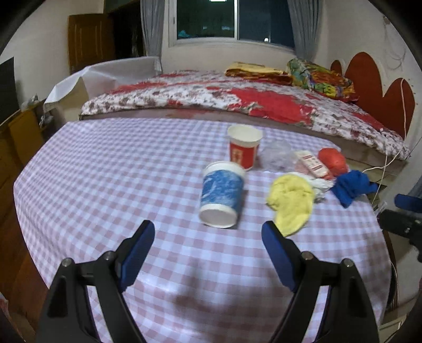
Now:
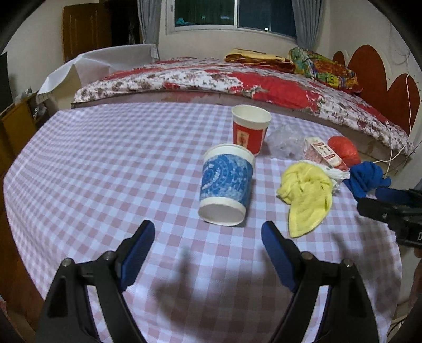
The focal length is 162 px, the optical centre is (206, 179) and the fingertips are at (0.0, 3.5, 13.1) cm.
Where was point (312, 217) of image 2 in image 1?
[295, 220]
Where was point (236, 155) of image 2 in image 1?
[230, 170]
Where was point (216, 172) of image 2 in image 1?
[213, 184]
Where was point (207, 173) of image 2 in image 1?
[206, 185]
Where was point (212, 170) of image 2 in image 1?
[210, 182]
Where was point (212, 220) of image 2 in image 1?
[210, 223]
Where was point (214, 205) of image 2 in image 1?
[211, 210]
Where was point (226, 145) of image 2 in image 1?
[222, 162]
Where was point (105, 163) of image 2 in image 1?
[117, 175]
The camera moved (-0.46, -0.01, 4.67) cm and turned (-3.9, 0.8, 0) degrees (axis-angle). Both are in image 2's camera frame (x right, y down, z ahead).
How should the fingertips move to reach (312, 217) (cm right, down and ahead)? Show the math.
Match in image 1: (295, 220)
Lens distortion: too large to triangulate
Estimated depth ≈ 17.2 cm
Right of the camera ≈ 13.7 cm
Down from the camera ≈ 4.8 cm
From the fingertips = (right, down, depth) − fingertips = (13.7, 4.8, 17.2) − (0.0, 3.5, 13.1) = (13.7, 1.3, 4.1) cm
Between the fingers? no
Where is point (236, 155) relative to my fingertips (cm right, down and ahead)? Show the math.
Match in image 1: (230, 170)
Lens distortion: small
Corrected for the turn = (230, 170) rotated by (3.9, -0.8, 0) degrees = (228, 159)
Shift in x = 228 − 236 = -8 px, too small to triangulate
Estimated depth ≈ 19.2 cm
Right of the camera = (x − centre x) × depth ÷ focal length = (236 − 206) × 19.2 ÷ 162 = 3.6 cm
Down from the camera = (y − centre y) × depth ÷ focal length = (155 − 179) × 19.2 ÷ 162 = -2.8 cm
From the fingertips = (right, down, depth) − fingertips = (3.6, -2.8, 19.2) − (0.0, 3.5, 13.1) = (3.6, -6.3, 6.1) cm
Between the fingers? no
